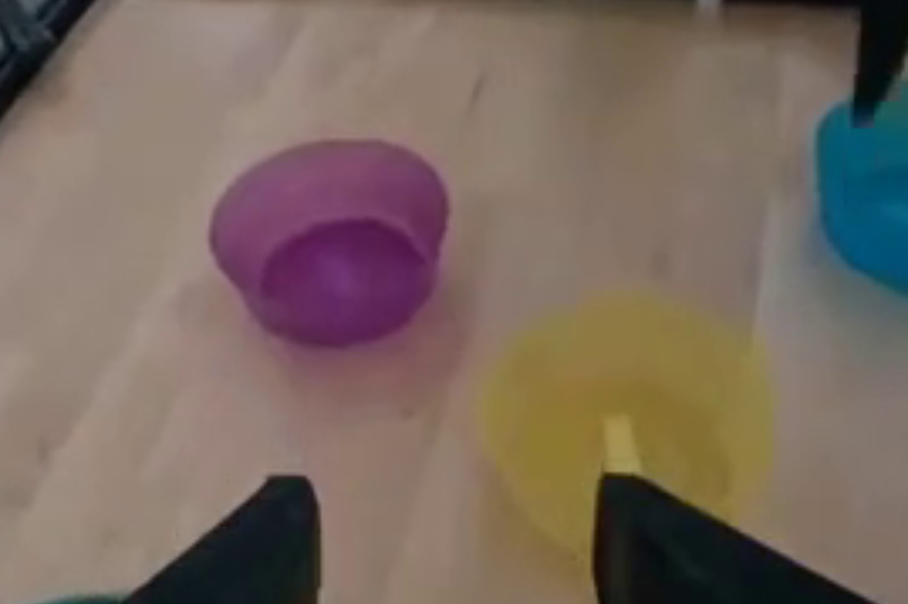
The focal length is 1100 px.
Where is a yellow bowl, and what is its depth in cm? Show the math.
Position in the image: (626, 382)
Opposite edges: (492, 455), (767, 385)
Apparent span = √((767 − 492)² + (455 − 385)²) = 284 px
Real span ≈ 12.8 cm
Distance = focal length × real span / apparent span = 1100 × 12.8 / 284 = 49.6 cm
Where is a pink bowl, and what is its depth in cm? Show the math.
Position in the image: (335, 214)
Opposite edges: (210, 244), (440, 244)
Apparent span = 440 − 210 = 230 px
Real span ≈ 11.4 cm
Distance = focal length × real span / apparent span = 1100 × 11.4 / 230 = 54.5 cm
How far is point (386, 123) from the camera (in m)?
0.65
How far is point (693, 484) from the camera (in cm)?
45.8
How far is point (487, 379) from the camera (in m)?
0.50
